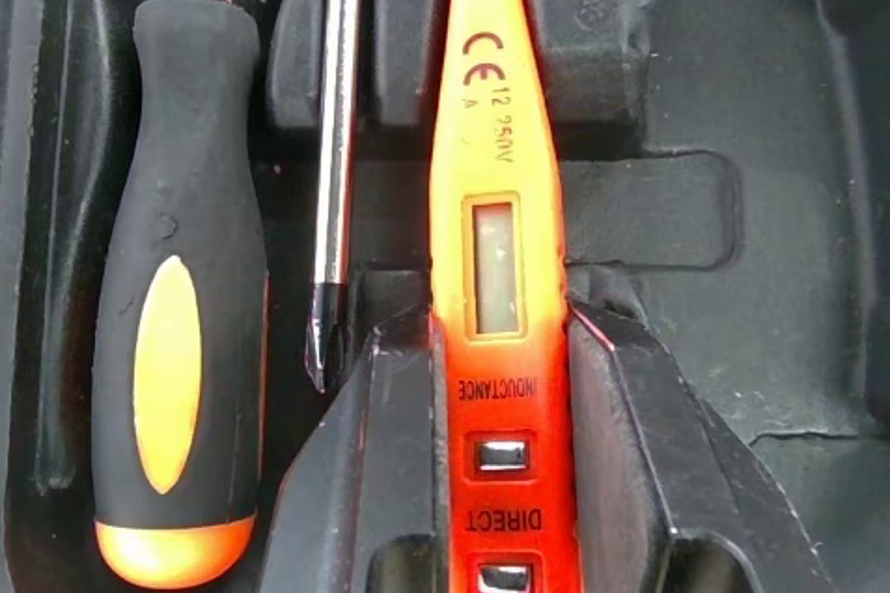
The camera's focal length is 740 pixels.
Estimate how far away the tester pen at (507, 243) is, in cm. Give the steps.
Actual size ≈ 1.7 cm
Edges: (431, 248), (561, 241)
Size in pixels = √((561 - 431)² + (248 - 241)²) = 130 px
Depth = focal length · actual size / size in pixels = 740 · 1.7 / 130 = 9.7 cm
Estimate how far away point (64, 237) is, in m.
0.100
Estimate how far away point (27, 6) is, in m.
0.100
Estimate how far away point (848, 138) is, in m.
0.113
